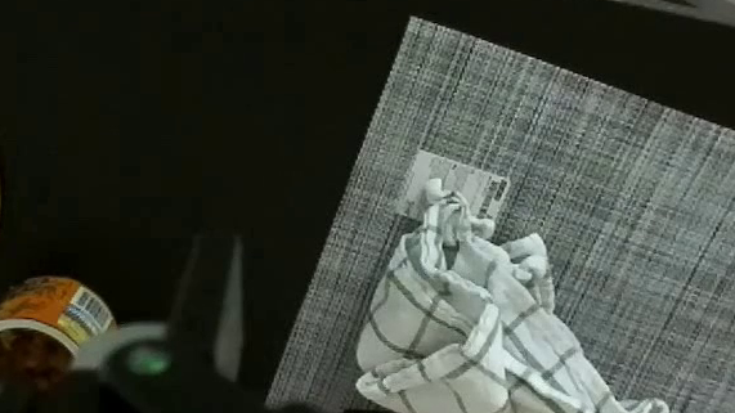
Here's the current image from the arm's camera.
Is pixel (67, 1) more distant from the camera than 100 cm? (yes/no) No.
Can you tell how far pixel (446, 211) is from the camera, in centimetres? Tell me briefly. From where the picture was taken, pixel (446, 211) is about 57.5 cm away.
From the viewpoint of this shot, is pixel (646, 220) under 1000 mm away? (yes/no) Yes.
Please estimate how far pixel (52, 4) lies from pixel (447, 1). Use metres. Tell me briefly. In the real scene, pixel (52, 4) and pixel (447, 1) are separated by 0.235 m, point to point.
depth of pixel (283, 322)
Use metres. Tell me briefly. The camera is separated from pixel (283, 322) by 0.631 m.
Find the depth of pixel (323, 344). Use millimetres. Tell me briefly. Pixel (323, 344) sits 634 mm from the camera.
